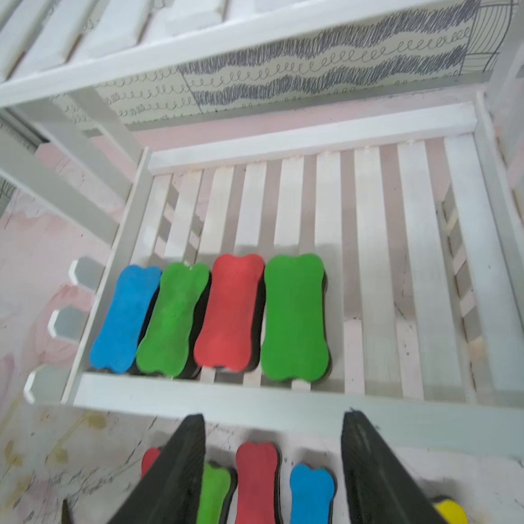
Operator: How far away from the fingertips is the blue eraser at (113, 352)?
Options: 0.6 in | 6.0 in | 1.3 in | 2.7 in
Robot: 6.0 in
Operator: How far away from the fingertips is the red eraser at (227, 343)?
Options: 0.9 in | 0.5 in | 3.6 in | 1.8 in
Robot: 3.6 in
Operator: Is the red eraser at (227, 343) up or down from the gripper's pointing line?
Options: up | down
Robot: down
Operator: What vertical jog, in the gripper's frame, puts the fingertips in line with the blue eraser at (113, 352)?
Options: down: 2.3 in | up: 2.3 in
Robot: down: 2.3 in
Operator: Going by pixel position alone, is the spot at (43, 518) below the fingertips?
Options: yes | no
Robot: yes
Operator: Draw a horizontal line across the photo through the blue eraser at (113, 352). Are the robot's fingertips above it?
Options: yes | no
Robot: no
